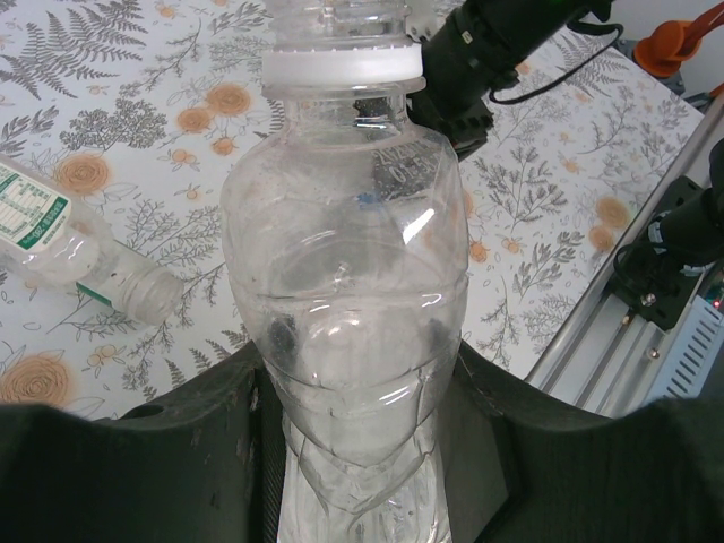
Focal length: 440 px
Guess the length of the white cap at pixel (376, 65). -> 0.03 meters
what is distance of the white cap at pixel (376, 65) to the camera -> 0.08 meters
